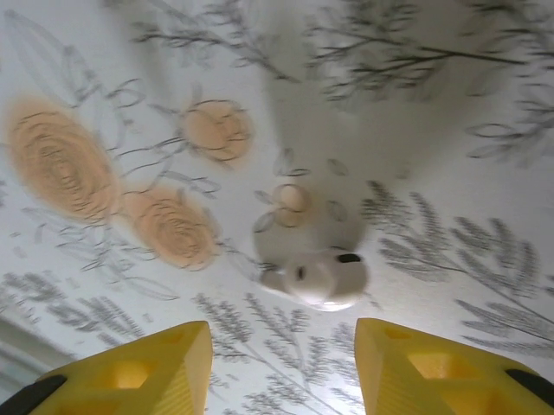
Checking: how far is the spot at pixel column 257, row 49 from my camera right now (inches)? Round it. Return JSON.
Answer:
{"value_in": 3}
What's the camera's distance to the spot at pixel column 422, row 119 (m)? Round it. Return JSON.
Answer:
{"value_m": 0.07}
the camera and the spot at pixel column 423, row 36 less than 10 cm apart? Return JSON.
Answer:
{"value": true}
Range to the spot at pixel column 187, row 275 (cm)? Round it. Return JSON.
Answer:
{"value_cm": 12}
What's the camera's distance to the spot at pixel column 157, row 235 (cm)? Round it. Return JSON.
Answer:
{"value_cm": 11}
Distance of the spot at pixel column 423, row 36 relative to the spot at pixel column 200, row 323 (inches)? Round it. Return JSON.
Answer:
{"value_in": 3}
